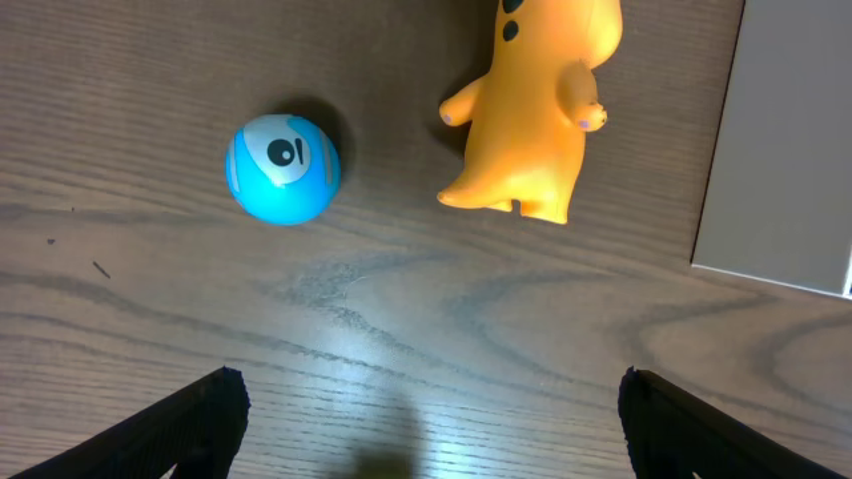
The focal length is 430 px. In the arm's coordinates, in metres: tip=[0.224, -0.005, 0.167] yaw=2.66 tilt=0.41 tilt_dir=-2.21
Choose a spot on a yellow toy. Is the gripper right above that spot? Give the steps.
Yellow toy: at (533, 112)
Spot straight below the gripper: (408, 278)
Offset right in the image ≈ 0.058 m
Offset up in the image ≈ 0.090 m
Image right, in the arm's axes = (cos(yaw), sin(yaw)) = (cos(2.66), sin(2.66)) = (-0.886, 0.463)
Image up, in the arm's axes = (-sin(yaw), cos(yaw)) = (-0.463, -0.886)
Move = offset right × image right + offset up × image up = 0.058 × (-0.886, 0.463) + 0.090 × (-0.463, -0.886) = (-0.093, -0.053) m
Target = tip + move = (0.224, -0.005) + (-0.093, -0.053) = (0.131, -0.058) m
Length of the move = √((-0.093)² + (-0.053)²) = 0.107 m
Lined up (within 0.02 m)? 0.107 ≥ 0.02, so no
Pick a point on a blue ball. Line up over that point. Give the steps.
Blue ball: at (282, 165)
Spot straight below the gripper: (408, 278)
Offset right in the image ≈ -0.062 m
Offset up in the image ≈ 0.062 m
Image right, in the arm's axes = (cos(yaw), sin(yaw)) = (cos(2.66), sin(2.66)) = (-0.886, 0.463)
Image up, in the arm's axes = (-sin(yaw), cos(yaw)) = (-0.463, -0.886)
Move = offset right × image right + offset up × image up = -0.062 × (-0.886, 0.463) + 0.062 × (-0.463, -0.886) = (0.026, -0.084) m
Target = tip + move = (0.224, -0.005) + (0.026, -0.084) = (0.250, -0.089) m
Length of the move = √(0.026² + (-0.084)²) = 0.088 m
Lined up before moving (within 0.02 m)? 0.088 ≥ 0.02, so no
